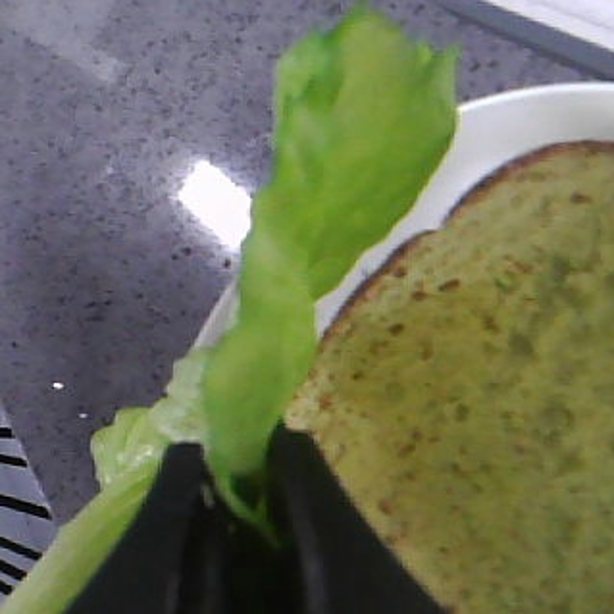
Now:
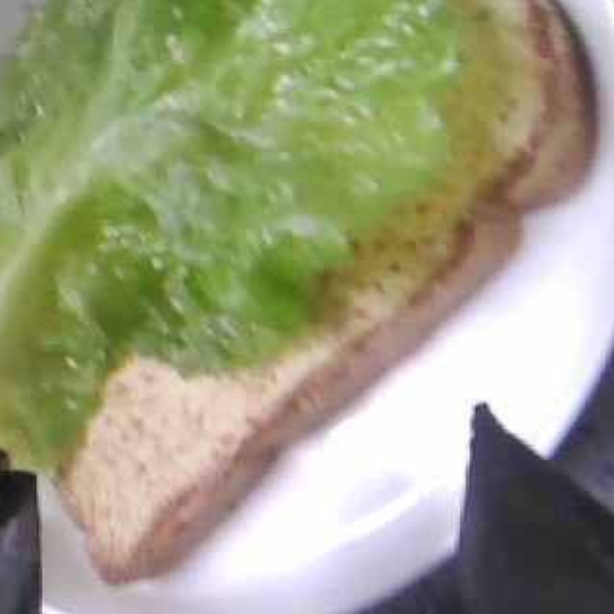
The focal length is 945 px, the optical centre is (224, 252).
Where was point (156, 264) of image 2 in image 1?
hidden
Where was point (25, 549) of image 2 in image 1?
on the gripper
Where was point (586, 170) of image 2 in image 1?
out of view
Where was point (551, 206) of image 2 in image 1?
out of view
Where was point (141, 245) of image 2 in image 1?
hidden
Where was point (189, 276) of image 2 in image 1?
out of view
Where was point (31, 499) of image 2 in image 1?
on the gripper
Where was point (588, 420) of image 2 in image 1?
out of view
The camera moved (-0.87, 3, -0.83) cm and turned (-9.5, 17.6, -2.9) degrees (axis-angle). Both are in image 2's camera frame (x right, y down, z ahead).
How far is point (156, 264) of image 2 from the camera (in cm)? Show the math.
Same point in image 1: hidden, so can't triangulate
Depth ~ 18.1 cm
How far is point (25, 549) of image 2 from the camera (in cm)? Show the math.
Same point in image 1: it moves with the camera, so can't triangulate
Depth ~ 10.9 cm
